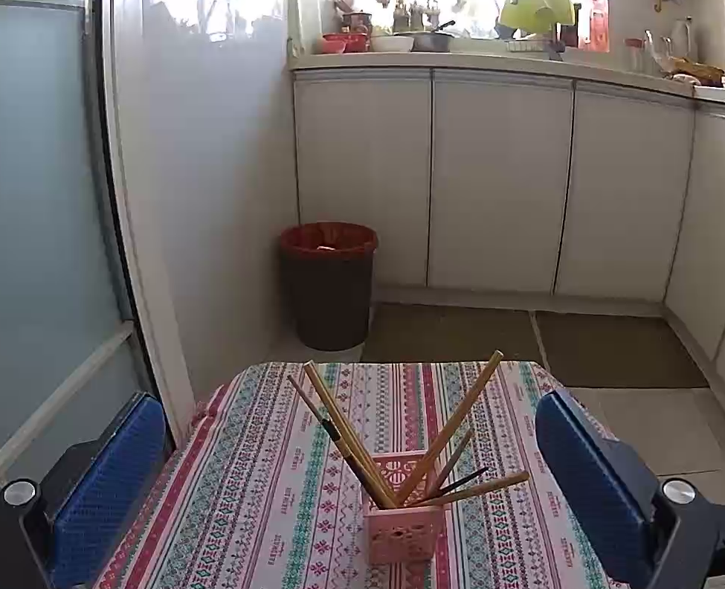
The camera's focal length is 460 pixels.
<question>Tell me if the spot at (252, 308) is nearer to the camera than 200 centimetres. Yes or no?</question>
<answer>yes</answer>
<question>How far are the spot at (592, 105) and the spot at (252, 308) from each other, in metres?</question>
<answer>1.073 metres</answer>
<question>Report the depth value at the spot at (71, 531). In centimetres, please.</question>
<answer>6.4 centimetres</answer>
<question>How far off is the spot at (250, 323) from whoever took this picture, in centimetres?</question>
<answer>110.7 centimetres</answer>
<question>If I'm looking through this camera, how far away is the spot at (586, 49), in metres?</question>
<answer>1.469 metres</answer>
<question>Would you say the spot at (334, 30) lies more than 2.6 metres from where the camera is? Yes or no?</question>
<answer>no</answer>
